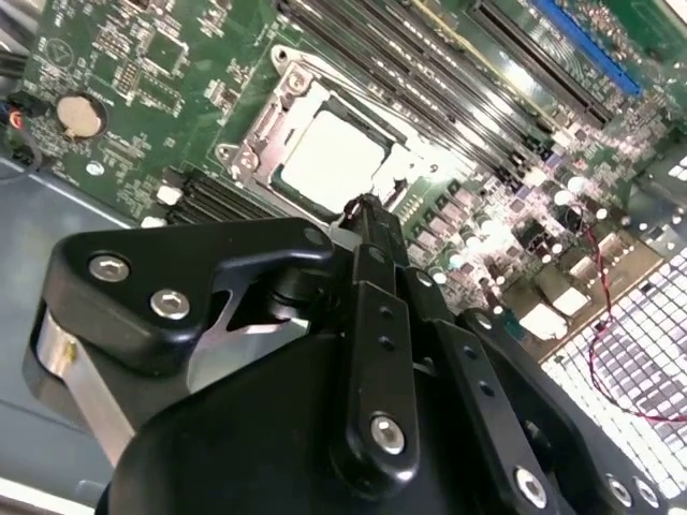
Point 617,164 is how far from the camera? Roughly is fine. 9 inches
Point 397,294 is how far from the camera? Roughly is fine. 5 inches
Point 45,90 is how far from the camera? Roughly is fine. 8 inches
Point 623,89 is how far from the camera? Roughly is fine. 8 inches
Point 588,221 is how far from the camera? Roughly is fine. 10 inches
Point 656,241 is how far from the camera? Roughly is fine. 9 inches
